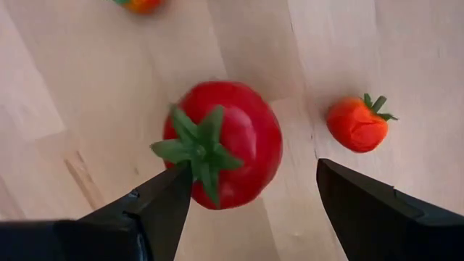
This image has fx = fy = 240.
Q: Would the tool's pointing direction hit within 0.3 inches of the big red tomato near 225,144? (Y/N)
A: N
